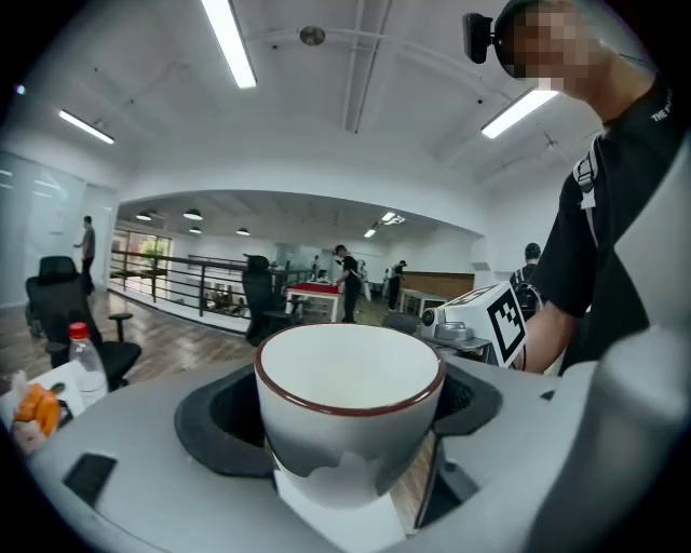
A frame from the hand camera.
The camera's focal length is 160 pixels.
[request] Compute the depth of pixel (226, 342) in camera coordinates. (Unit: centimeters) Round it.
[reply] 180
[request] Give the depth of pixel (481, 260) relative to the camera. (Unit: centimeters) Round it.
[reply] 257
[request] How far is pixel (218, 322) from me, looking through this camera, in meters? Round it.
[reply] 2.14
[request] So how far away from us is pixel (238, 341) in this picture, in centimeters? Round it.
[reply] 191
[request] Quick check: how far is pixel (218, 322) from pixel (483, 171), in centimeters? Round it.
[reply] 530
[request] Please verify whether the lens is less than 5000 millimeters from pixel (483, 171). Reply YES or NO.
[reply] YES
